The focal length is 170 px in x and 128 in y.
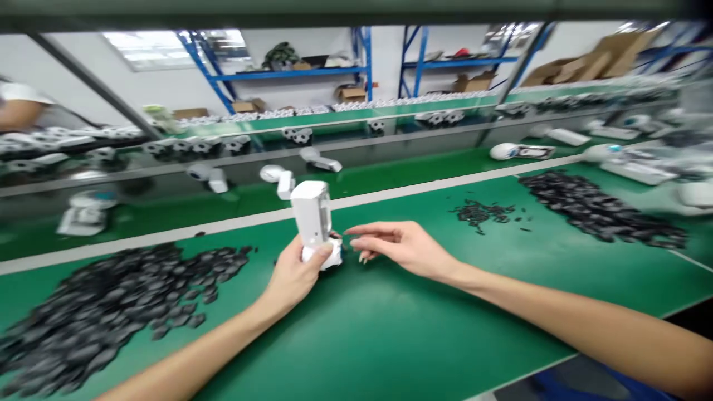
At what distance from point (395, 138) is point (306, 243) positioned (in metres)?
0.852

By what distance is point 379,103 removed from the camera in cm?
218.5

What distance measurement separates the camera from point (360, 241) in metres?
0.224

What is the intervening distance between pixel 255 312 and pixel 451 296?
24.1 cm

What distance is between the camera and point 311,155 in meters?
0.536

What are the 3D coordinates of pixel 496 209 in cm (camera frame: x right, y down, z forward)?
(28.7, 3.4, 36.9)

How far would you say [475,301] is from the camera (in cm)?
22.3

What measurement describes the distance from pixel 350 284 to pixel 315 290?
0.053 metres

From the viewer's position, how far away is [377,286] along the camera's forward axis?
0.252 metres

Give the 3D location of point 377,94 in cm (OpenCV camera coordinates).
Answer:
(22.5, -202.4, 257.4)

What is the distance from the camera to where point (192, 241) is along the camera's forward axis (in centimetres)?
33.9

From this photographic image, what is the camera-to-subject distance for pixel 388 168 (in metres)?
0.544

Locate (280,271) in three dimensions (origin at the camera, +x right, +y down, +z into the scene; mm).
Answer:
(-102, 122, 215)

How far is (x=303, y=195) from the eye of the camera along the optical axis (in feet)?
0.534

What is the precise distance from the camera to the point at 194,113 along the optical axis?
2.079 meters
